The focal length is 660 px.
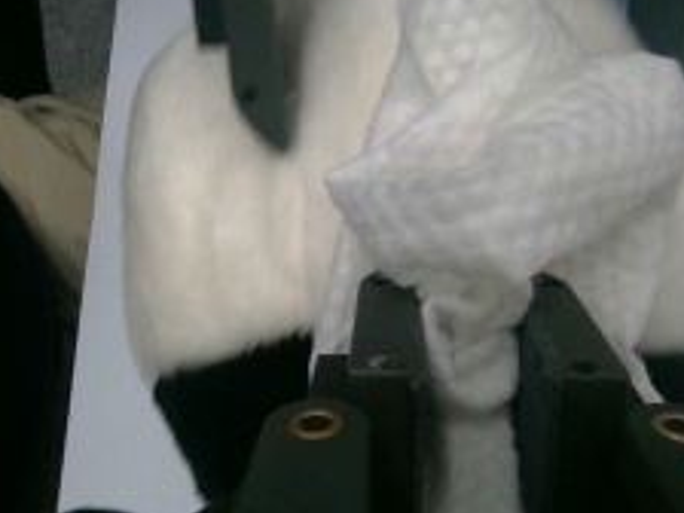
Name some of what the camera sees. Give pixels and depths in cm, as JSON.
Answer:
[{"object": "white embossed wipe", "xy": [526, 178], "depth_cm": 8.3}]

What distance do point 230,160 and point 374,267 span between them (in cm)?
4.3

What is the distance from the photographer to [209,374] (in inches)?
5.25

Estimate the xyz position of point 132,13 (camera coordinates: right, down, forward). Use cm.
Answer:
(-8.7, -10.2, 28.8)

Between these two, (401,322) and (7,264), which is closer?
(401,322)

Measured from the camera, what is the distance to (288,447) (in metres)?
0.07

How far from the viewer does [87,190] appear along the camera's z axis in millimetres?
354

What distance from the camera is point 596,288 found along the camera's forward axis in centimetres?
10.0

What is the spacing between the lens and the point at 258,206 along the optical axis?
12.7 cm

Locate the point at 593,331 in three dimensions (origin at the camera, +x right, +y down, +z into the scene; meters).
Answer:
(0.032, 0.009, 0.081)

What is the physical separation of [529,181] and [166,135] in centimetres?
7.7

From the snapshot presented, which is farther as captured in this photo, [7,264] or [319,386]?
[7,264]

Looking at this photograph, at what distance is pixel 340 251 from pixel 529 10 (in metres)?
0.05

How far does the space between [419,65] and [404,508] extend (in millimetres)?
60

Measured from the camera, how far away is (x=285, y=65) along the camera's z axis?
13.4cm

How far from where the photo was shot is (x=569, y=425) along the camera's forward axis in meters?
0.07

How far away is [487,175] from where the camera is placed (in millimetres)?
84
